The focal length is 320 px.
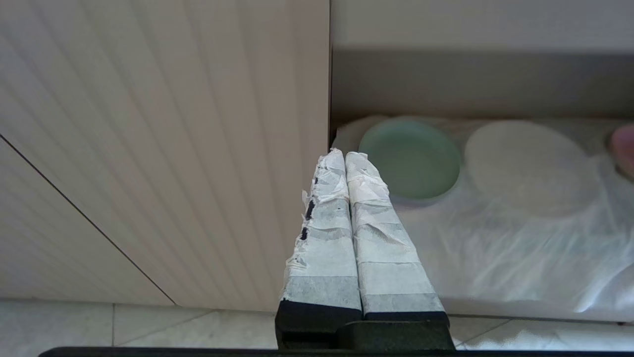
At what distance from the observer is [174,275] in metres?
0.69

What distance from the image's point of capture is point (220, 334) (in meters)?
0.89

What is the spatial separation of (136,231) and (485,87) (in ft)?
2.49

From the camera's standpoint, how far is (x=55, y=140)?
0.39 m

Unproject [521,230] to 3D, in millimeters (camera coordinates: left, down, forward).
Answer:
(-361, 85, 568)

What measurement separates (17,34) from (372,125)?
0.55 metres

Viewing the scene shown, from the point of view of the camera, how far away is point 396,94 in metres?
0.74

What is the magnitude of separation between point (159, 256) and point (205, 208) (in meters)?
0.22

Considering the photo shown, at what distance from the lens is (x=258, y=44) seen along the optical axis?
282 mm

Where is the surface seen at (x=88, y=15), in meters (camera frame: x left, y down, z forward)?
(0.191, -0.140, 0.268)

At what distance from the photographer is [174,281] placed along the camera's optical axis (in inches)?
28.37

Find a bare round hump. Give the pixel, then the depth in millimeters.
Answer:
(530, 166), 637 millimeters

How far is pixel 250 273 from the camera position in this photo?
0.66m

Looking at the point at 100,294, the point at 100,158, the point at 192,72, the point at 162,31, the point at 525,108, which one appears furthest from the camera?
the point at 100,294

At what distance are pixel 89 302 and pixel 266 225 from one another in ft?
2.55

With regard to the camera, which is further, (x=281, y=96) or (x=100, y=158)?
(x=100, y=158)

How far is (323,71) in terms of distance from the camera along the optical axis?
0.30 metres

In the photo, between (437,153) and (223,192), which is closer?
(223,192)
